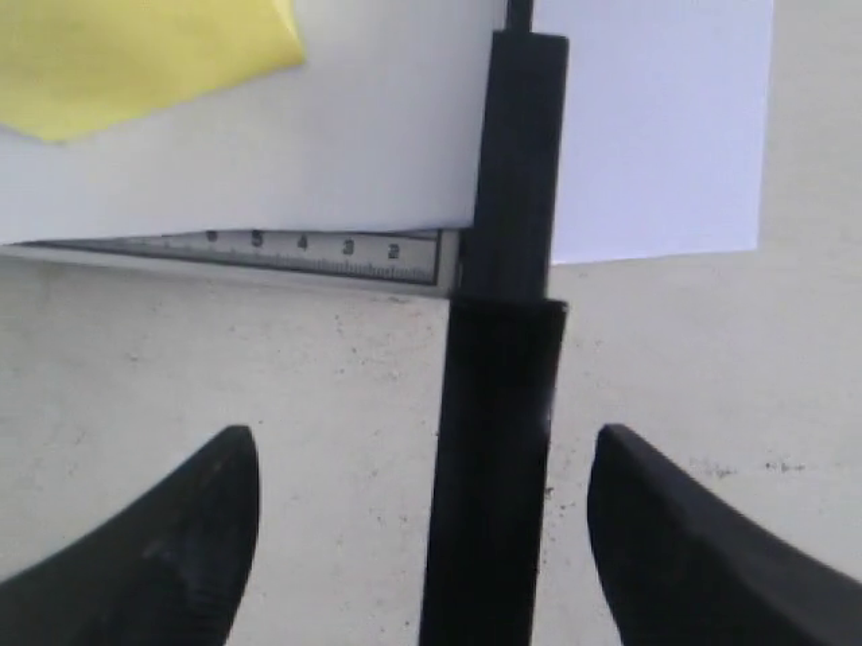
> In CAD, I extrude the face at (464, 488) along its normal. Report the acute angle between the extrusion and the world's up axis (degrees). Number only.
21
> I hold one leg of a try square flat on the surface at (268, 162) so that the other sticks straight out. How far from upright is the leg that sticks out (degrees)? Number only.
0
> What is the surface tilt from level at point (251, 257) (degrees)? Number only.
11
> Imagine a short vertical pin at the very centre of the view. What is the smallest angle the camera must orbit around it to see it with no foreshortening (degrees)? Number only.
85
